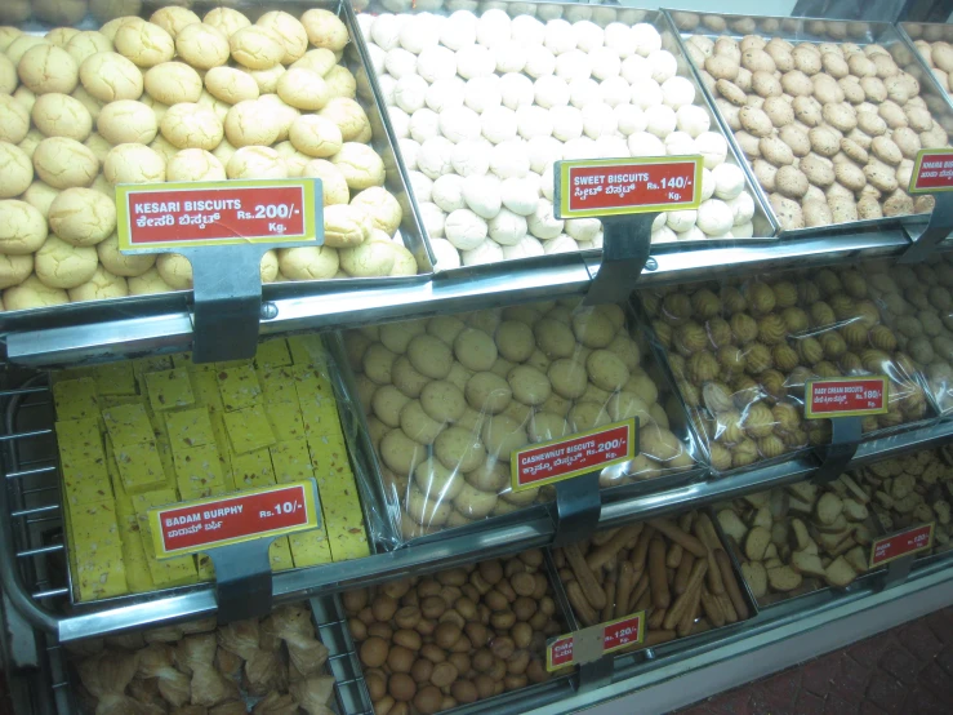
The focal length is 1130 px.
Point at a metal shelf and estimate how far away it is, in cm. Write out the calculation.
Location: (415, 300)
Opposite edges: (9, 345), (905, 235)
Size in pixels = sqrt((905 - 9)^2 + (345 - 235)^2) = 903 px
Actual size: about 64.5 cm
Depth = focal length * actual size / size in pixels = 1130 * 64.5 / 903 = 80.7 cm
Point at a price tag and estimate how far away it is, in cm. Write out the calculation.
Location: (219, 214)
Opposite edges: (119, 217), (320, 209)
Size in pixels = sqrt((320 - 119)^2 + (217 - 209)^2) = 201 px
Actual size: about 13.0 cm
Depth = focal length * actual size / size in pixels = 1130 * 13.0 / 201 = 73.1 cm
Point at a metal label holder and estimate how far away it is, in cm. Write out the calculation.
Location: (622, 257)
Opposite edges: (602, 302), (640, 213)
Size in pixels = sqrt((640 - 602)^2 + (302 - 213)^2) = 97 px
Actual size: about 7.3 cm
Depth = focal length * actual size / size in pixels = 1130 * 7.3 / 97 = 85.0 cm
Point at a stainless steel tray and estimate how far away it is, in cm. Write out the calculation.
Location: (522, 513)
Opposite edges: (352, 453), (703, 463)
Size in pixels = sqrt((703 - 352)^2 + (463 - 453)^2) = 351 px
Actual size: about 31.3 cm
Depth = focal length * actual size / size in pixels = 1130 * 31.3 / 351 = 100.8 cm
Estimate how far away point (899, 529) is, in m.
1.285
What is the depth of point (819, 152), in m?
1.116
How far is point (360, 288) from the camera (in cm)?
79.9
